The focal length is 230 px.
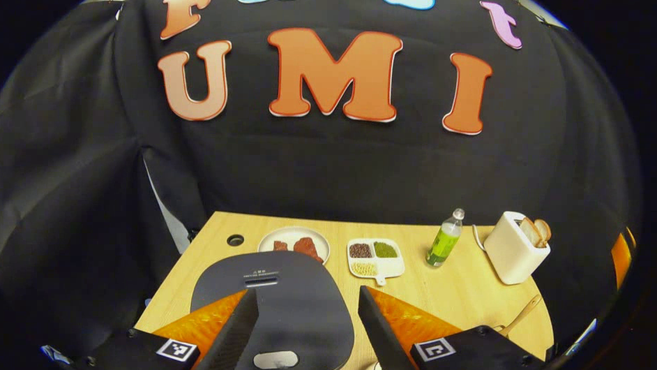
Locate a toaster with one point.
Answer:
(513, 247)

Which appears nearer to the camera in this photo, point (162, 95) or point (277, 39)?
point (277, 39)

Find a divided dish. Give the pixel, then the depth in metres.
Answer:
(376,257), 0.604 metres

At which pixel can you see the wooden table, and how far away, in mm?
(457, 292), 479 mm

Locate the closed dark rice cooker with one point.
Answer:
(277,306)

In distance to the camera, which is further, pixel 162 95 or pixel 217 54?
pixel 162 95

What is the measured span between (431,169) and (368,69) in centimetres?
40.7

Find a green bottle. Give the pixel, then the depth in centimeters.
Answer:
[442, 238], 51.6 centimeters

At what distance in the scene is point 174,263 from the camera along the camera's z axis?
3.566 ft

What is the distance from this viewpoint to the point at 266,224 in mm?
748

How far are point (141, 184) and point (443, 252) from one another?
4.041 feet

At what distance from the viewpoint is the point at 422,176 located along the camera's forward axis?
0.700 m

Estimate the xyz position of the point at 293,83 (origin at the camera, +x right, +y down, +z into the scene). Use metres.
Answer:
(-0.090, -0.324, 0.560)

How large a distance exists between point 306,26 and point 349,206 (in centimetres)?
67.9

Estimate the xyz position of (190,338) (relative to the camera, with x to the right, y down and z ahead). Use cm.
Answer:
(-6.2, 8.2, 6.4)

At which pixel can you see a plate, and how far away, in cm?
(294,245), 65.9 cm

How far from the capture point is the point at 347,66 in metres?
0.521

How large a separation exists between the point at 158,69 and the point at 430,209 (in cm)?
120.3

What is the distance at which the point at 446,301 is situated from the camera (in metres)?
0.458

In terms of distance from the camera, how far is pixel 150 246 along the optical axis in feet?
2.808

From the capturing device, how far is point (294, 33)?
18.65 inches

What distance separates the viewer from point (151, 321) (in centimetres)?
31.9

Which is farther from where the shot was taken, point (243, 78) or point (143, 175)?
point (143, 175)
